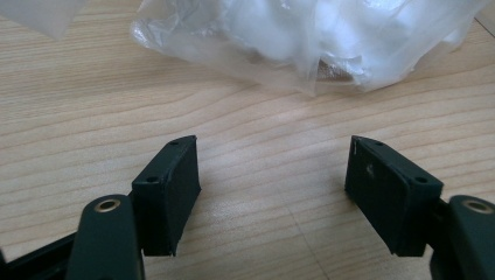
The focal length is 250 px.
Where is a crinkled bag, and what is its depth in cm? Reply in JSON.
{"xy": [313, 46], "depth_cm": 10.9}
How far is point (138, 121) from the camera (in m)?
0.124
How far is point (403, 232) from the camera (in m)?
0.068
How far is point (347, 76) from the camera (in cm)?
11.3
